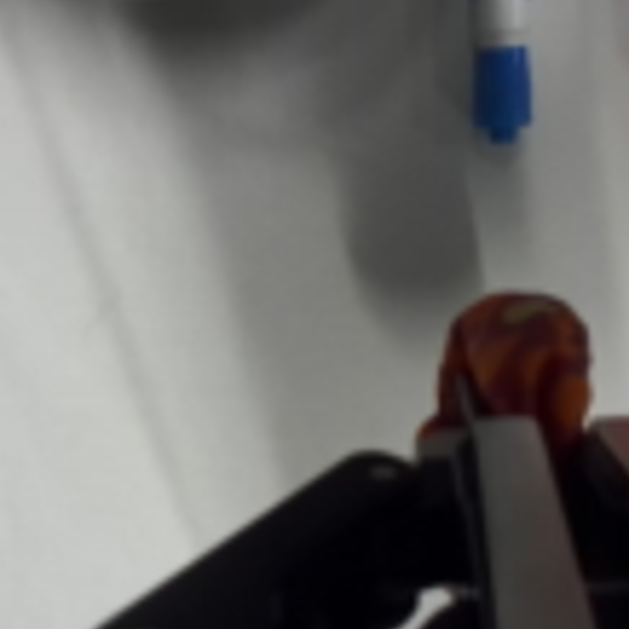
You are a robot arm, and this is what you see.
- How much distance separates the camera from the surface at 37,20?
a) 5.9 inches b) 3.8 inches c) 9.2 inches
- c
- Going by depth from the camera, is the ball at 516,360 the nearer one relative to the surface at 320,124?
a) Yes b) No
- a
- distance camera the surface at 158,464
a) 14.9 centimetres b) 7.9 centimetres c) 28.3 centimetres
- c
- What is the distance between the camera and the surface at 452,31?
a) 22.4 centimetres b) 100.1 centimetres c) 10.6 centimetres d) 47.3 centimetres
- a
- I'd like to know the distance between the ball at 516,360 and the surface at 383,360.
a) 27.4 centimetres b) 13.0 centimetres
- b
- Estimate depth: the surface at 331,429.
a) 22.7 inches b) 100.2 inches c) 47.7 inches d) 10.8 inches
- d
